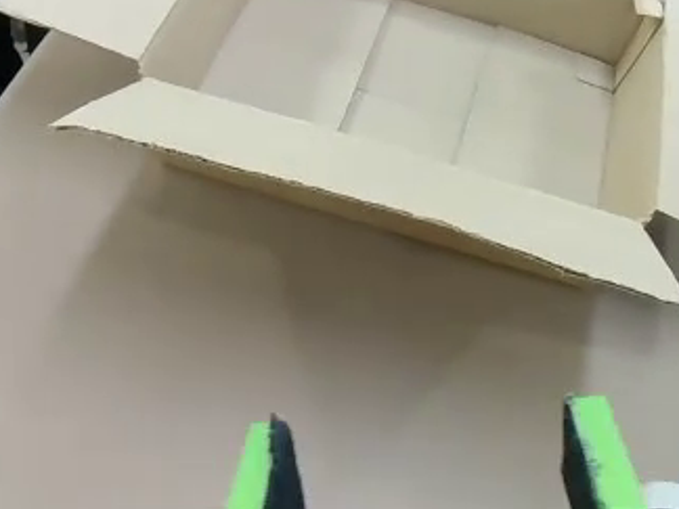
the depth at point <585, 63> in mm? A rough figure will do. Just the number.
670

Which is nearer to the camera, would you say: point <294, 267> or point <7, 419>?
point <7, 419>

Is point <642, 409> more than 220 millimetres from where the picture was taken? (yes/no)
yes

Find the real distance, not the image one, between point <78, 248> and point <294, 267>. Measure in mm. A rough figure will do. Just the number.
158

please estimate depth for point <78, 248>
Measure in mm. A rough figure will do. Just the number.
528

